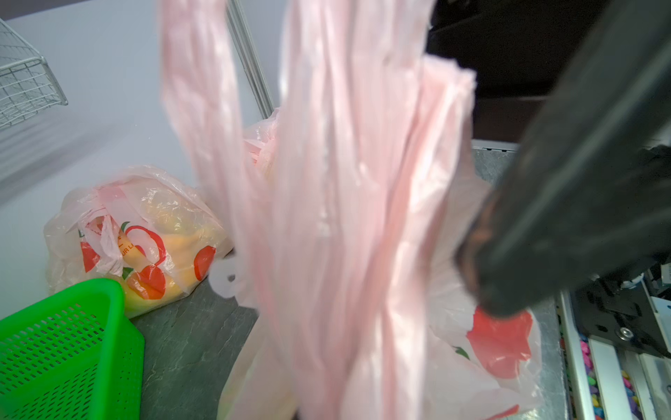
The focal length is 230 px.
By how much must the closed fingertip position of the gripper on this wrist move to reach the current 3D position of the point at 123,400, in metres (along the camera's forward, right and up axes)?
(0.147, -0.222, -0.136)

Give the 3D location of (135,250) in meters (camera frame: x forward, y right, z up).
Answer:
(0.320, -0.277, -0.056)

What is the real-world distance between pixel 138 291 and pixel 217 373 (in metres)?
0.153

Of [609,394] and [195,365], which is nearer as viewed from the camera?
[609,394]

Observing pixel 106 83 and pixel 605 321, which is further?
pixel 106 83

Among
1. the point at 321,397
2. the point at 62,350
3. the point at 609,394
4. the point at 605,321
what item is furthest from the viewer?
the point at 62,350

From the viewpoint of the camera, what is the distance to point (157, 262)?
1.075 feet

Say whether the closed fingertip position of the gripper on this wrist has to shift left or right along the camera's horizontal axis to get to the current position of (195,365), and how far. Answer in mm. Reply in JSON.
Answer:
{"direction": "left", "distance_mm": 187}

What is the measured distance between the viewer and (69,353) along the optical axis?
1.045 feet

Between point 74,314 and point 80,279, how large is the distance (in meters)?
0.042

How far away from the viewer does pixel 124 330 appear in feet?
0.908

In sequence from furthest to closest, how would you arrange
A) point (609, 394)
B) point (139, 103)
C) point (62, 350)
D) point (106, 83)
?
1. point (139, 103)
2. point (106, 83)
3. point (62, 350)
4. point (609, 394)

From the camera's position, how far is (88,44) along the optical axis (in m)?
0.408

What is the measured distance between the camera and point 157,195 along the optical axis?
0.366m

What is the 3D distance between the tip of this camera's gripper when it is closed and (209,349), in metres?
0.313

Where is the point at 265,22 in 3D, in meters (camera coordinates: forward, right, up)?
(0.611, -0.190, 0.449)

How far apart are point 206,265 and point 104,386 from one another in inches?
6.64

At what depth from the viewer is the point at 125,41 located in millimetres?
449

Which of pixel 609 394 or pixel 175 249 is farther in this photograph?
pixel 175 249

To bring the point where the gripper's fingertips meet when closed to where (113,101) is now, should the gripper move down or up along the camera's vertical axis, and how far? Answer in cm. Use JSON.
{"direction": "up", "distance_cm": 24.0}

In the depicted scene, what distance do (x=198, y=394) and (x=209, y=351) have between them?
45 mm

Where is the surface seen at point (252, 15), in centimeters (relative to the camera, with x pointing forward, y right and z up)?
(61.0, -22.2, 46.5)

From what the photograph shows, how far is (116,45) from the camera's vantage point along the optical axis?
43.9cm

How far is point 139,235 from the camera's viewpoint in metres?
0.329

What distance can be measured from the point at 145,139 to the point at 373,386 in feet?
2.095

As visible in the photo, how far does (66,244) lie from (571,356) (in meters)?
0.638

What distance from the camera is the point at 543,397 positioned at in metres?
0.240
